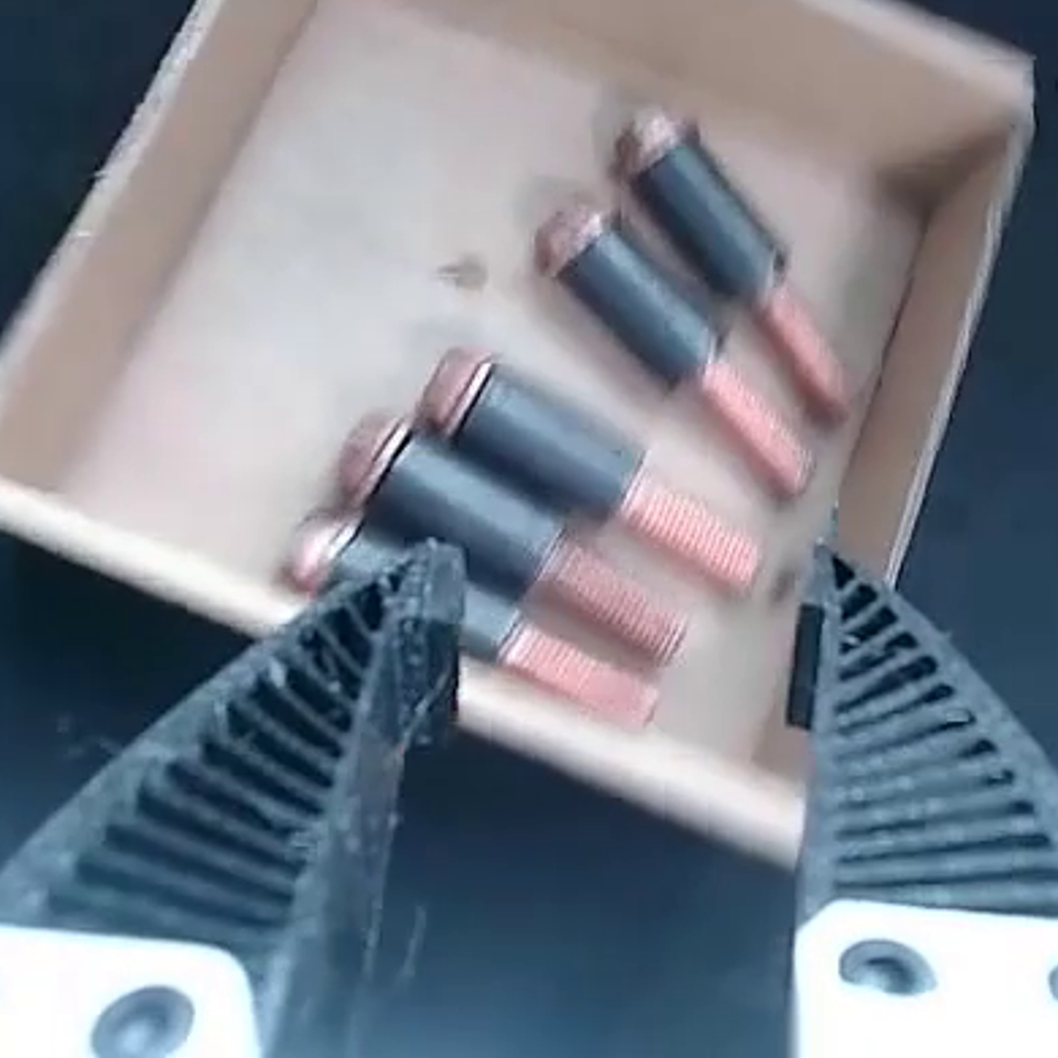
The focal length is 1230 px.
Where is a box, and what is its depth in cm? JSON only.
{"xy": [421, 25], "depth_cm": 30.1}
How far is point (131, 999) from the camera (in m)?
0.073
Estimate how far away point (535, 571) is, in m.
0.252
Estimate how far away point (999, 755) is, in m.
0.096
